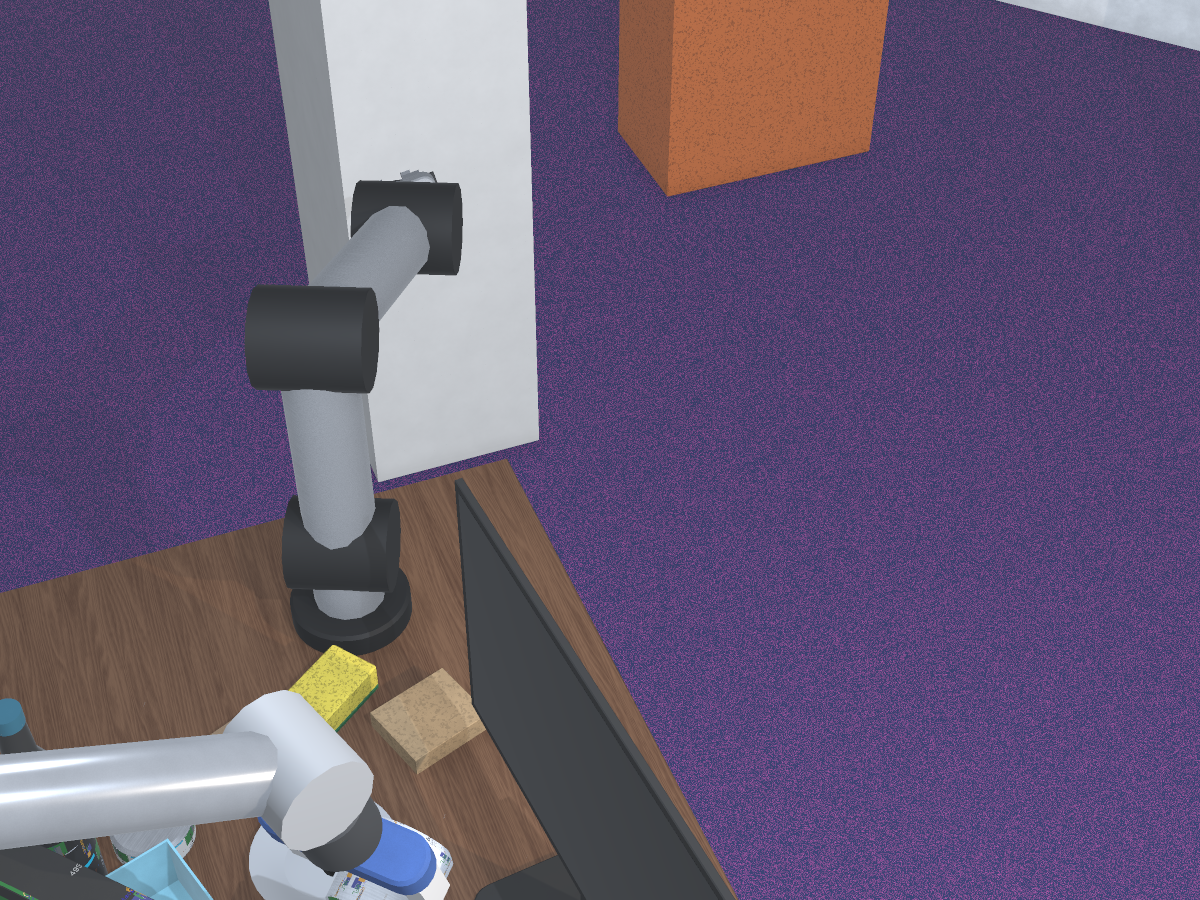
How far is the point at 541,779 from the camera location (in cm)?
160.1

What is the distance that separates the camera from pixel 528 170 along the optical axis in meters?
2.789

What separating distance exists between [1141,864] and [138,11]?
10.997 ft

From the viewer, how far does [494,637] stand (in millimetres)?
1595

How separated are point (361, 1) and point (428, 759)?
1.213 metres

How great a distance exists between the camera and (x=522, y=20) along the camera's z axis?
2601 mm

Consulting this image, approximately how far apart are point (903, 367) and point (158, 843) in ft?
6.749

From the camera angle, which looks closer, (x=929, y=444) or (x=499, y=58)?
(x=499, y=58)

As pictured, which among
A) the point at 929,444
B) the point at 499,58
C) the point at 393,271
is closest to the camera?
the point at 393,271

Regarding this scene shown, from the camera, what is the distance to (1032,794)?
8.559 feet

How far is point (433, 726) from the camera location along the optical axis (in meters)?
1.838

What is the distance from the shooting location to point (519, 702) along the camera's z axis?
158.6cm

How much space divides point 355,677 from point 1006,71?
9.745 feet

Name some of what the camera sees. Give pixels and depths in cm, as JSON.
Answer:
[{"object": "sponge", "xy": [337, 685], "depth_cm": 186.4}]

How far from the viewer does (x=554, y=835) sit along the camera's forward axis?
1.623m

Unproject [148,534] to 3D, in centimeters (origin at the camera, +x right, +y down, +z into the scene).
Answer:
(-81.9, 15.3, 302.1)

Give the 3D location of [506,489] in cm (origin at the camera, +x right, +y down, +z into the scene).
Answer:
(-12.1, 5.1, 215.2)

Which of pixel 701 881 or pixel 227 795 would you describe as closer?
pixel 227 795
